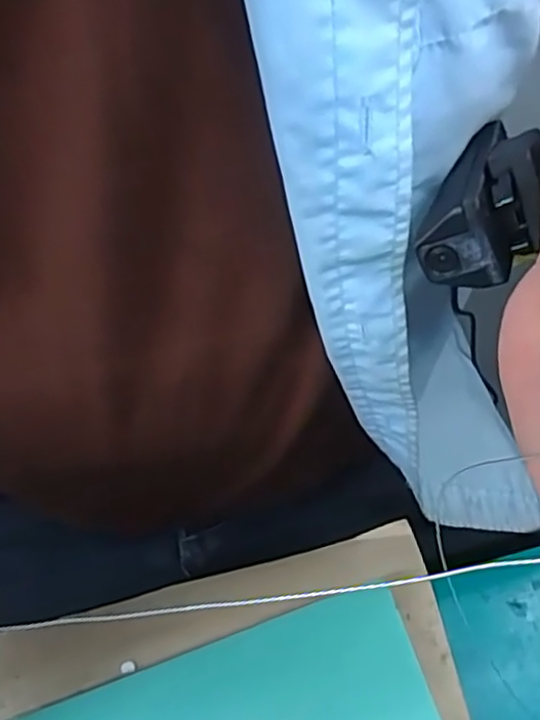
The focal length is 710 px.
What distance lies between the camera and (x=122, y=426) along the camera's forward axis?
32.6 cm

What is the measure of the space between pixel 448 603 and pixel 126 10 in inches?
9.96

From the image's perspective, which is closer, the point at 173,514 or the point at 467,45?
the point at 467,45

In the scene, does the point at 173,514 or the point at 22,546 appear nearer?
the point at 173,514

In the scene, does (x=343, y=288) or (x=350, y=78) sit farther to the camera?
(x=343, y=288)

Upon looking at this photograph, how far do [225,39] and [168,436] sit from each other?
18.3 cm

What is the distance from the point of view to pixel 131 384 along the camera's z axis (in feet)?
0.990

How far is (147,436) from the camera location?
33.5 cm

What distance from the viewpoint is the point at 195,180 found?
0.778ft

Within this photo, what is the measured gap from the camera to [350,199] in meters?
0.237

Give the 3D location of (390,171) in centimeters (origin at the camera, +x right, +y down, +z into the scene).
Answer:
(3.9, -5.9, 22.9)

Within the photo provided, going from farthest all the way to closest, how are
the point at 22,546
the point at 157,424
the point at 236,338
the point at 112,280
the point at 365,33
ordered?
the point at 22,546
the point at 157,424
the point at 236,338
the point at 112,280
the point at 365,33

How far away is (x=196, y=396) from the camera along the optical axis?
31.5cm

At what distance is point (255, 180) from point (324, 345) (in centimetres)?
8.2

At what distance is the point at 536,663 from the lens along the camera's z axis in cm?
29.1

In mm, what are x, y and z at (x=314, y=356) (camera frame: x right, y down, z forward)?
(20, 0, 304)

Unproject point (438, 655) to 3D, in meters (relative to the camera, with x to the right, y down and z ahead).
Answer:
(0.075, 0.133, 0.298)

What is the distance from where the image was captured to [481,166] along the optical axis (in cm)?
24.4

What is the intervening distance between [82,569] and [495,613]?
29.0 centimetres

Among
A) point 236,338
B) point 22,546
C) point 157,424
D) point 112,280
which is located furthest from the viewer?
point 22,546

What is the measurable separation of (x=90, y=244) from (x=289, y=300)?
0.072 m

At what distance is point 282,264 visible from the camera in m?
0.264

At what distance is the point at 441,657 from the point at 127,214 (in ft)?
0.726
